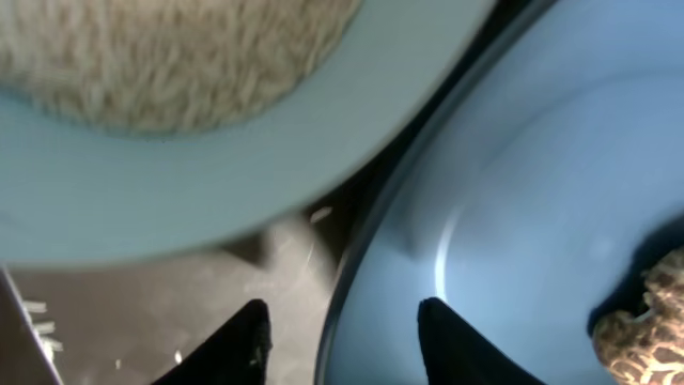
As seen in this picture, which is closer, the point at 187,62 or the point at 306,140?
the point at 306,140

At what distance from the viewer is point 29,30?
7.5 cm

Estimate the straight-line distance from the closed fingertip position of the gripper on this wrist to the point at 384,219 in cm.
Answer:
2.9

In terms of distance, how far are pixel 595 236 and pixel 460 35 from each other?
8.2 cm

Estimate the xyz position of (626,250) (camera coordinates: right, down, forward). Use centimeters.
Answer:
(9.6, 2.0, 11.7)

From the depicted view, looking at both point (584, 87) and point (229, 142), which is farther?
point (584, 87)

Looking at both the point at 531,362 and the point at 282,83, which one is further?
the point at 531,362

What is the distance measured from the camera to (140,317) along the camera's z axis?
0.111 meters

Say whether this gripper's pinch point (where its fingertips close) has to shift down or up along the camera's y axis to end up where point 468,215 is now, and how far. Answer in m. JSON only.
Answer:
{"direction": "up", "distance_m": 0.027}

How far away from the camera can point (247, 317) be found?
0.079 metres

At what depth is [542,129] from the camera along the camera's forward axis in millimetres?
94

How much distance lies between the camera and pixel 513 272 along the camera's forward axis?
0.112 metres

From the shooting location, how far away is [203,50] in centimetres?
7.8

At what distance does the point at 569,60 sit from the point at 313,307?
0.338 feet

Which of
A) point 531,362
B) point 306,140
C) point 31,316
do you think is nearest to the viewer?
point 306,140

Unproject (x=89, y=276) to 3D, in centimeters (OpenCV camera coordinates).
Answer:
(-7.6, 2.5, 10.3)

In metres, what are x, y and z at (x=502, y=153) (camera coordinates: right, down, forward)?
(0.044, -0.011, 0.095)

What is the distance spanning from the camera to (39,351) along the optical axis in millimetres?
112

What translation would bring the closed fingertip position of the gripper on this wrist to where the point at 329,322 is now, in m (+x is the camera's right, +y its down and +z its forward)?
(-0.004, 0.007, 0.013)

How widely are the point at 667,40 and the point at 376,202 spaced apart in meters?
0.084

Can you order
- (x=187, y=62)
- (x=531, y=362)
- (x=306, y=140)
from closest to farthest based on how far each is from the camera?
(x=306, y=140), (x=187, y=62), (x=531, y=362)

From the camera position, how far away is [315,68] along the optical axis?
0.082 meters

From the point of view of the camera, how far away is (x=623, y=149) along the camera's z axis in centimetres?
9.9

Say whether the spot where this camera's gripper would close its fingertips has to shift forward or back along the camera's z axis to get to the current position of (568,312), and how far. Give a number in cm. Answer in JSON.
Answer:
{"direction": "forward", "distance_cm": 2.8}

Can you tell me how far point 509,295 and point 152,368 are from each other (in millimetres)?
126

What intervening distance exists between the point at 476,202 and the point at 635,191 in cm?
5.2

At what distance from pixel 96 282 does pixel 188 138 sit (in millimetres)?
71
